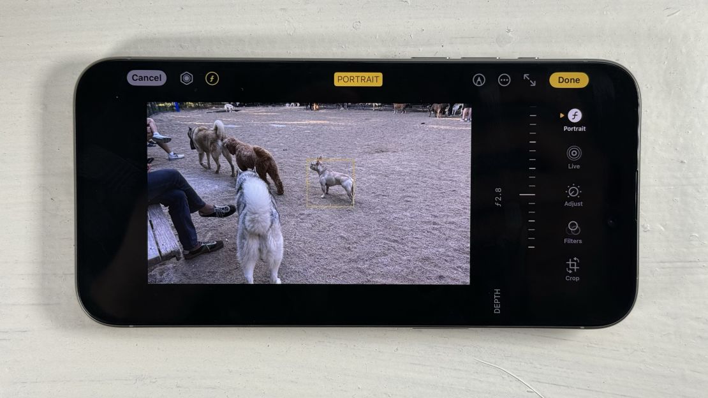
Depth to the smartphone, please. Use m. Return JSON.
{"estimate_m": 0.168}

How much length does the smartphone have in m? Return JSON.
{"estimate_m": 0.159}

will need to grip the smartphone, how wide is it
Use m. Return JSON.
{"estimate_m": 0.074}

